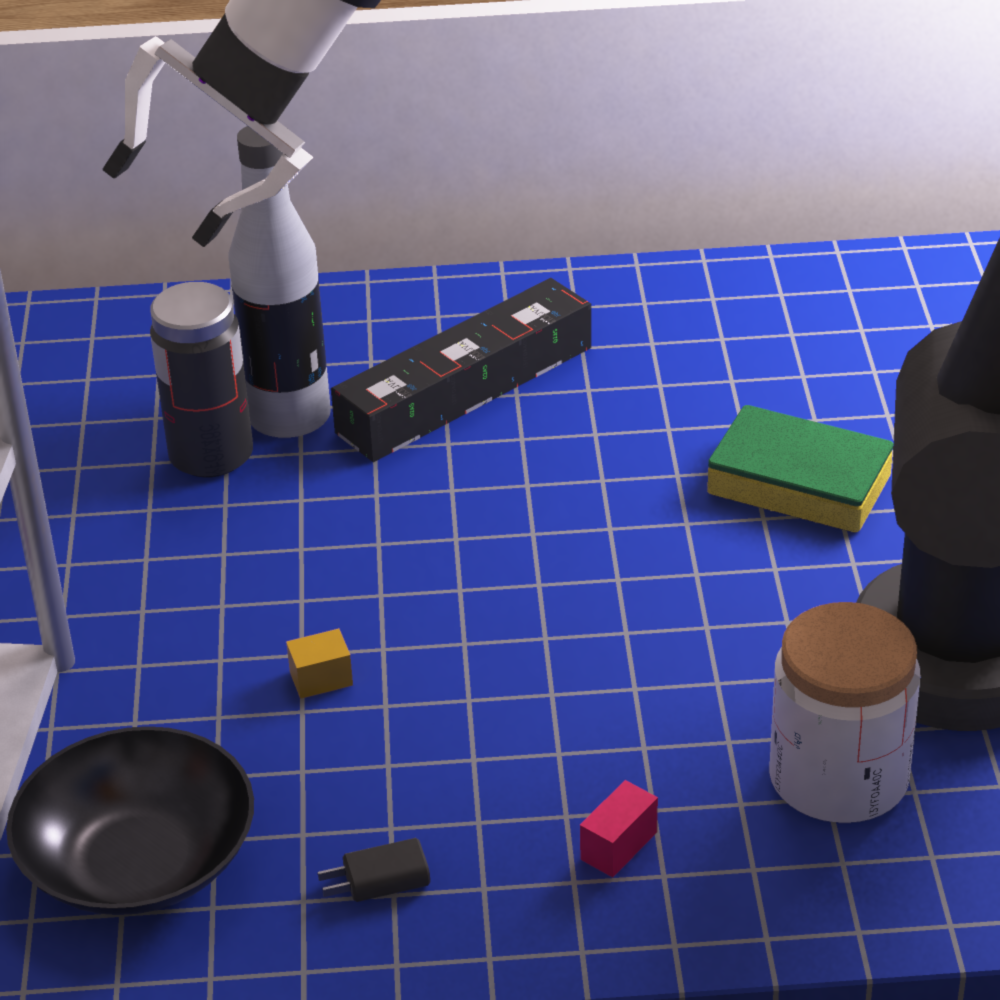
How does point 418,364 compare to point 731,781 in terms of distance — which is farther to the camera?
point 418,364

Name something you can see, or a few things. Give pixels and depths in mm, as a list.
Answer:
- block (618, 828): 1428 mm
- charger (380, 871): 1426 mm

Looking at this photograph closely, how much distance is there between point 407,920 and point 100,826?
199mm

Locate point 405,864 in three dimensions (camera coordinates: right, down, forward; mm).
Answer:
(-54, 210, 1429)

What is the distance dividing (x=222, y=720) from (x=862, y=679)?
40.7 cm

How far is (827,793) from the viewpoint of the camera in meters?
1.445

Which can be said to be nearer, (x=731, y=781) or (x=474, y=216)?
(x=731, y=781)

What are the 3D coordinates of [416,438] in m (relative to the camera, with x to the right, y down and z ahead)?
(-0.059, -0.044, 1.760)

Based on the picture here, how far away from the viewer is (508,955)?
1.396 meters

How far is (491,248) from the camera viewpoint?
200.3 cm

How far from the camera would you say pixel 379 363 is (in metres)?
1.763

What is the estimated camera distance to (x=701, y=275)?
190.9 cm

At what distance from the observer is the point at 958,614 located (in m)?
1.494

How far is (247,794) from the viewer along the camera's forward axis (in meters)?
1.447

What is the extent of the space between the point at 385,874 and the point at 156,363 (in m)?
0.437

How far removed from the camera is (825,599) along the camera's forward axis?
63.70 inches

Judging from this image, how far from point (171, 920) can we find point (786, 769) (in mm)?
367

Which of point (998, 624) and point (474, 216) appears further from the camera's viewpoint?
point (474, 216)
